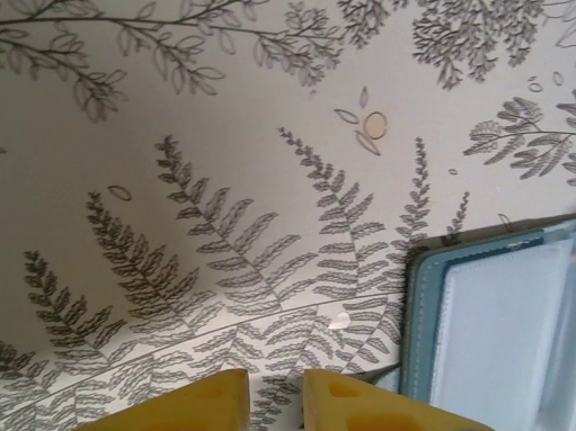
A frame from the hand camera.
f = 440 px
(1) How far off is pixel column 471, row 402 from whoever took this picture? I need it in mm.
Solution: 160 millimeters.
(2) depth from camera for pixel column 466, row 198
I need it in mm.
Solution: 143 millimeters.
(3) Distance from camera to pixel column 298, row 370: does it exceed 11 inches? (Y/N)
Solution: N.
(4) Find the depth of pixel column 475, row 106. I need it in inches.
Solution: 5.3 inches.
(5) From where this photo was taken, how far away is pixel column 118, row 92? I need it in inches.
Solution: 3.5 inches.
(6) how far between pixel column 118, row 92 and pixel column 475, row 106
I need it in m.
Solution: 0.101 meters.
